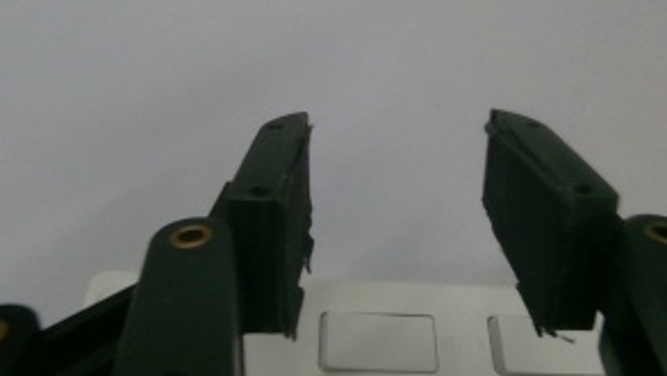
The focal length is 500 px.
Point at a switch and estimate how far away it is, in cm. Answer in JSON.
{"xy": [374, 342], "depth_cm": 12.4}
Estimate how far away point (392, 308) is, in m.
0.130
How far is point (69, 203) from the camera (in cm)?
16.8
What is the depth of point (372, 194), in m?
0.177
